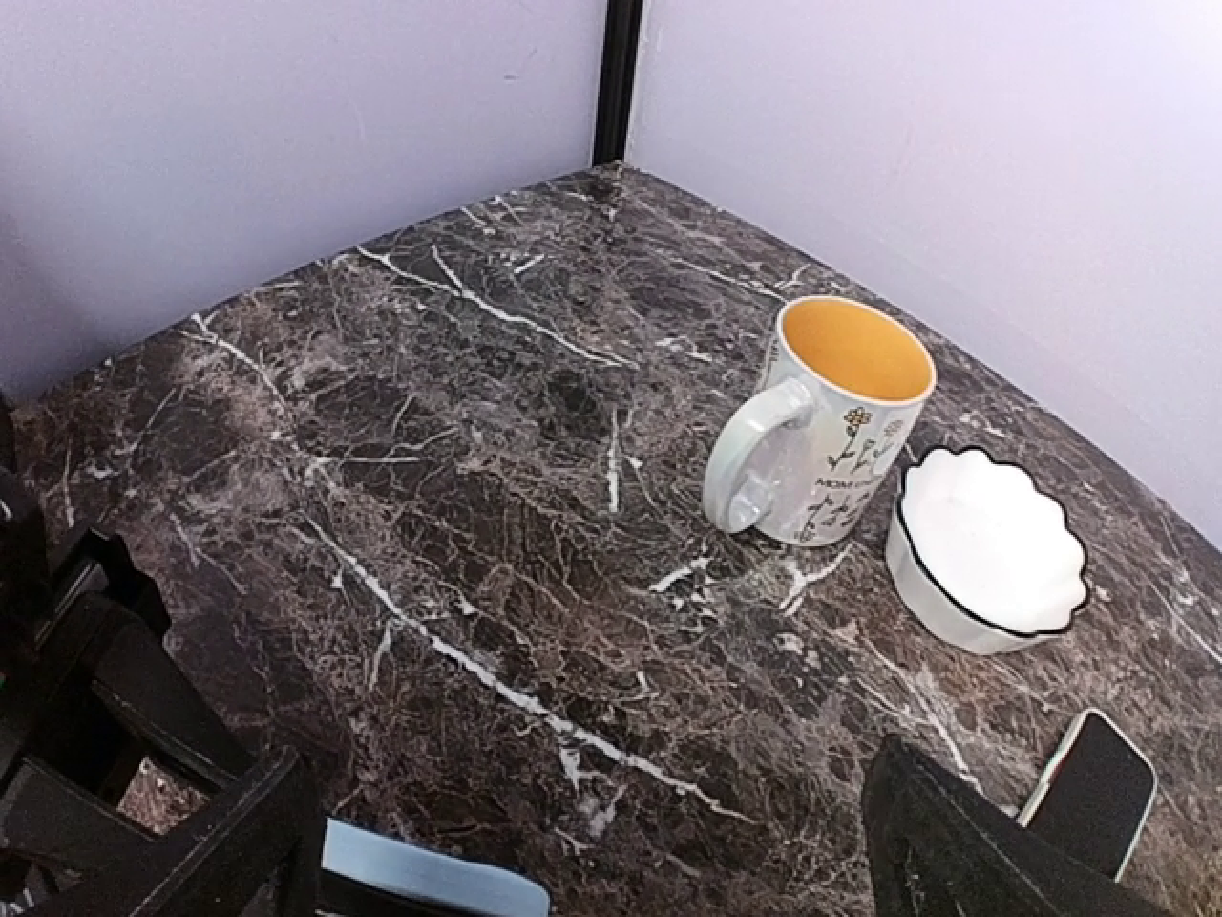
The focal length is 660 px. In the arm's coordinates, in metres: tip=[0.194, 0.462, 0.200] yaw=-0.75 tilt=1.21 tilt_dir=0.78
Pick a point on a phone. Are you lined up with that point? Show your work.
Phone: pixel (1089, 807)
Spot straight below the gripper: (545, 899)
Offset right in the picture ≈ 0.285 m
Offset up in the picture ≈ 0.008 m
Picture right, in the arm's axes = (cos(yaw), sin(yaw)) = (cos(-0.75), sin(-0.75)) = (0.732, -0.682)
Picture up, in the arm's axes = (-sin(yaw), cos(yaw)) = (0.682, 0.732)
Move = offset right * picture right + offset up * picture up = 0.285 * (0.732, -0.682) + 0.008 * (0.682, 0.732) = (0.214, -0.189) m
New position = tip + move = (0.194, 0.462) + (0.214, -0.189) = (0.408, 0.273) m
Distance to move = sqrt(0.214^2 + (-0.189)^2) = 0.286 m
Lined up (within 0.02 m)? 0.286 >= 0.02, so no
